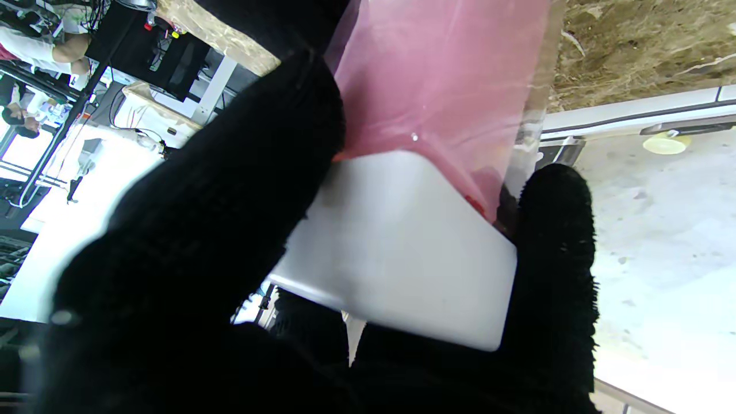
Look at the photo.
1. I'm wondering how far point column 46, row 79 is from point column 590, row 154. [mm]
3176
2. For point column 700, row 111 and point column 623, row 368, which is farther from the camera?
point column 700, row 111
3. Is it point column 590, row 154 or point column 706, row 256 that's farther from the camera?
point column 590, row 154
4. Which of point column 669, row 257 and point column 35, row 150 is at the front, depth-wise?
point column 669, row 257
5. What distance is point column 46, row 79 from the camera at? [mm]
2125
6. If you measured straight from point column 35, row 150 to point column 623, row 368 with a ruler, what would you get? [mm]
3808
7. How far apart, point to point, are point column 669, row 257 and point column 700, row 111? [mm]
196
